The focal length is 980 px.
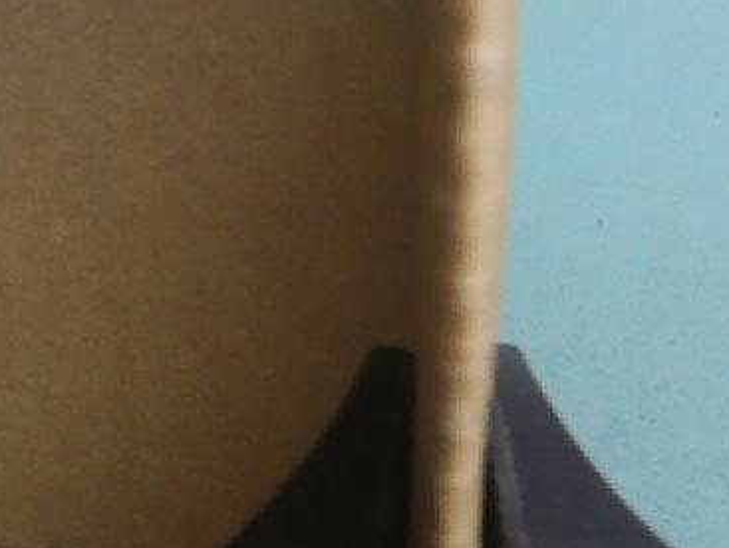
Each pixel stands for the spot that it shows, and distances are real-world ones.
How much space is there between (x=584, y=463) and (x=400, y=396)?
0.070ft

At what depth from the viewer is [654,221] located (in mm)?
453

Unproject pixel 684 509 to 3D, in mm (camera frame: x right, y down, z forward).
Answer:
(135, 99, 422)

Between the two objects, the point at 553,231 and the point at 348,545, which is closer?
the point at 348,545

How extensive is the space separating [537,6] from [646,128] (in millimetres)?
82

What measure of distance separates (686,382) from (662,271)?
51 millimetres

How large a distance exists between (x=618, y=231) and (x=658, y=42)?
4.13 inches

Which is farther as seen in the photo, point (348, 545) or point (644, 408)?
point (644, 408)

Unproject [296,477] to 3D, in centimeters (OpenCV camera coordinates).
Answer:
(-0.6, 1.8, 9.1)

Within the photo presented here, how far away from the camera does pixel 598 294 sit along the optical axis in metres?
0.442

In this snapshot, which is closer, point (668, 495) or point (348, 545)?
point (348, 545)

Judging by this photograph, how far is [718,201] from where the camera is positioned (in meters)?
0.459

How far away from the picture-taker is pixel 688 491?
42.4 cm

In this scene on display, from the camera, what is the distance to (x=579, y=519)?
3.28 inches

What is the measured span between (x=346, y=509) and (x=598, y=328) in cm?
36.8

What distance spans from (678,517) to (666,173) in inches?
6.09

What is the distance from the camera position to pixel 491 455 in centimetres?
9.4

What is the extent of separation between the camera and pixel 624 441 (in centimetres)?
42.6

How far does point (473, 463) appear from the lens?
94 mm

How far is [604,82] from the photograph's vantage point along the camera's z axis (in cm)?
46.9

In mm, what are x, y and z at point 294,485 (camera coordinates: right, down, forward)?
(-6, 18, 89)
